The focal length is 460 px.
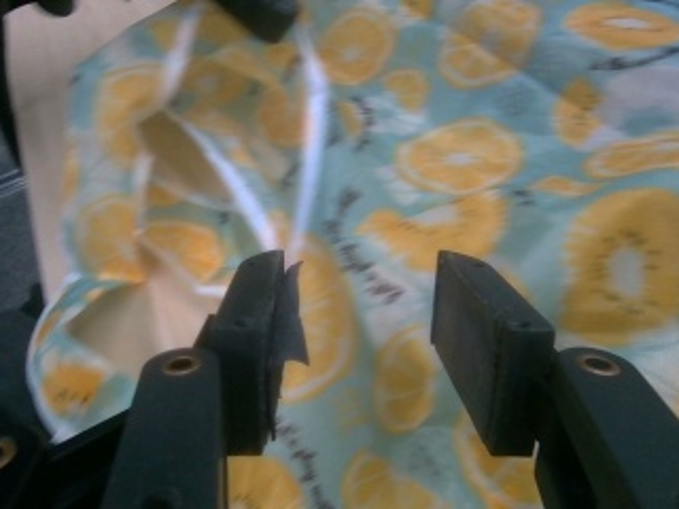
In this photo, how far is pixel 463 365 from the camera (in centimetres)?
8.8

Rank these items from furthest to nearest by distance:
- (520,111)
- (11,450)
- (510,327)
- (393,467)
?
(520,111) > (393,467) > (510,327) > (11,450)

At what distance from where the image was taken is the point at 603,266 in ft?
0.571

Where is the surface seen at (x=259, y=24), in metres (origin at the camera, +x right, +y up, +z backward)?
(-0.037, 0.108, -0.213)

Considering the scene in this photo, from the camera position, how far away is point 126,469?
0.046 m

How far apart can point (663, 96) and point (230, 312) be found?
0.709 feet

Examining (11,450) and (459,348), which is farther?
(459,348)

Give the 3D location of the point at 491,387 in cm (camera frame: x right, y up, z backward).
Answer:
(2.5, -2.2, -7.7)

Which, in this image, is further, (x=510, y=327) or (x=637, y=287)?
(x=637, y=287)

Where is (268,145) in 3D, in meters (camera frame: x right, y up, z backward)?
(-0.036, 0.056, -0.234)

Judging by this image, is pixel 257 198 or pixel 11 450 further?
pixel 257 198

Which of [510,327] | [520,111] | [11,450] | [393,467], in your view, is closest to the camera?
[11,450]

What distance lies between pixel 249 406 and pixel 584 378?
49 mm

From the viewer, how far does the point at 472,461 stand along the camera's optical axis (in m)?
0.159

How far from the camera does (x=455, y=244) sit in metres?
0.193

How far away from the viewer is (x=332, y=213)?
210 millimetres

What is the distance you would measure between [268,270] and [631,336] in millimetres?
146

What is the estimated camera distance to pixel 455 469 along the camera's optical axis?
159 mm

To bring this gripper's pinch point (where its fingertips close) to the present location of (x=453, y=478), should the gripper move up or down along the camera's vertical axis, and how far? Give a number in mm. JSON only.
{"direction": "down", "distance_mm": 68}

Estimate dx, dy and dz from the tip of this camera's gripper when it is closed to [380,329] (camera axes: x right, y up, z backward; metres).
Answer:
(0.013, -0.021, -0.069)

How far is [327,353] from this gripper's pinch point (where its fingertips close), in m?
0.069

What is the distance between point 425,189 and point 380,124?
0.149 feet

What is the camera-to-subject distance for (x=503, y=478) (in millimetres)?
154

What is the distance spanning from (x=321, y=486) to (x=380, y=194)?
12.4cm

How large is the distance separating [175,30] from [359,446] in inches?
8.38

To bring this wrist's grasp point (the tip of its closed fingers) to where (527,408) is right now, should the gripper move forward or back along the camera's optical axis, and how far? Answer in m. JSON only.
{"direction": "back", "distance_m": 0.036}

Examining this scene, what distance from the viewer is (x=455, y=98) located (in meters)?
0.230
